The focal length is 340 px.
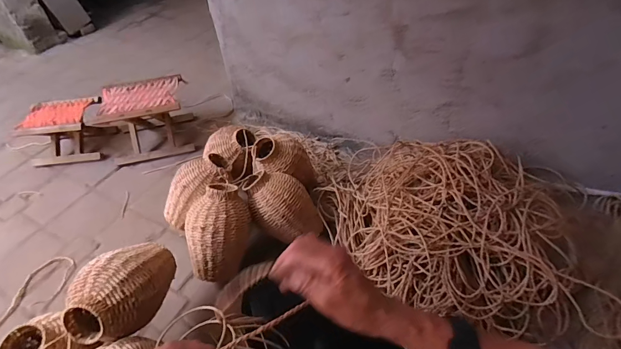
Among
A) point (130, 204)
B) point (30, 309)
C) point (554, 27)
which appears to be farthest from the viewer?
point (130, 204)

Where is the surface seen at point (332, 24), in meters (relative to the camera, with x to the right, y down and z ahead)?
(0.073, -0.487, 1.114)

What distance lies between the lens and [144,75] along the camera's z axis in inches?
90.73

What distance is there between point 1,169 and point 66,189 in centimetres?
42.5

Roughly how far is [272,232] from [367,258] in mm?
278

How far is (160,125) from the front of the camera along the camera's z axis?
1.623 metres

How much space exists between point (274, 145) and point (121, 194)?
670mm

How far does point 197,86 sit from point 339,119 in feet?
3.525

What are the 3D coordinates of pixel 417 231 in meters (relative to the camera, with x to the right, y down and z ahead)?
(0.260, 0.140, 0.836)

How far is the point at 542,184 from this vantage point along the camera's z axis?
3.077ft

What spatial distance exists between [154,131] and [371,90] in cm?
101.8

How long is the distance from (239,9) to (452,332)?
1.254 m

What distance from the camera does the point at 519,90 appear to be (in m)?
1.074

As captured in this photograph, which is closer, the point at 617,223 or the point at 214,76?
the point at 617,223

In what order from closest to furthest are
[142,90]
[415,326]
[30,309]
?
[415,326], [30,309], [142,90]

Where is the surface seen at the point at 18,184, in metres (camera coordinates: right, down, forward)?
(-1.207, 0.040, 1.418)

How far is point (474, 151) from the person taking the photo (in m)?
1.027

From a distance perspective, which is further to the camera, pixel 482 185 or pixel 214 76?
pixel 214 76

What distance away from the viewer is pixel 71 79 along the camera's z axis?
7.371 ft

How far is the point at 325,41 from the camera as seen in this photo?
116.6cm

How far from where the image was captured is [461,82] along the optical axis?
3.369 feet

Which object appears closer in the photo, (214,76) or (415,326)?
(415,326)

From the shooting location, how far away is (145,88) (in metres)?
1.455
